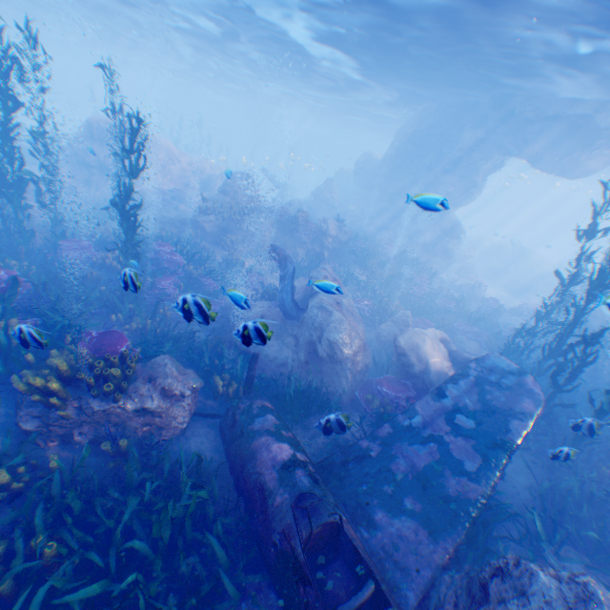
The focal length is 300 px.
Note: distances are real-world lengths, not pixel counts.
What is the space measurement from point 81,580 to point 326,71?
30437 mm

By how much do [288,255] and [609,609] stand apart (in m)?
11.7

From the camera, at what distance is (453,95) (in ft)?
72.5

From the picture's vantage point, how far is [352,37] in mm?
17109

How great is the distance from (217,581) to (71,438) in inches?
146

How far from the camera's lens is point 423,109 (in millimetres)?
25719

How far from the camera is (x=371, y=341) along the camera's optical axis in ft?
43.3

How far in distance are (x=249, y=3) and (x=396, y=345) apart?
64.2ft

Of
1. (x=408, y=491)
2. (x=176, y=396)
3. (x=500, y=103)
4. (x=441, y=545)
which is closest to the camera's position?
(x=441, y=545)

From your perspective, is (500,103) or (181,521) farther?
(500,103)

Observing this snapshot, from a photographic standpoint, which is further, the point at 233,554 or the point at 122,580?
the point at 233,554

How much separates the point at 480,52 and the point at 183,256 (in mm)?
17443

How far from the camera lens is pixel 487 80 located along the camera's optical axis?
58.9ft

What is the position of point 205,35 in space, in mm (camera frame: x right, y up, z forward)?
(-7725, 20884, 23656)

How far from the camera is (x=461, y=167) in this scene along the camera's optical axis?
2348cm

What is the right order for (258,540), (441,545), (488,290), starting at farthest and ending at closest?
(488,290)
(441,545)
(258,540)

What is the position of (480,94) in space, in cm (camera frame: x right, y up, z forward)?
(1181, 1412, 2048)

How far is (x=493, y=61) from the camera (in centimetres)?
1550

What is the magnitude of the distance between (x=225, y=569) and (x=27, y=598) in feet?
7.81

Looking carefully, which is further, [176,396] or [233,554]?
[176,396]

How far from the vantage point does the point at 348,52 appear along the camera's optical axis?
63.8ft

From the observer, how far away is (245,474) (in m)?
5.46

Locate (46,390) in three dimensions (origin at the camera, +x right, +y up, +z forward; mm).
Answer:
(-4481, -1477, 5281)
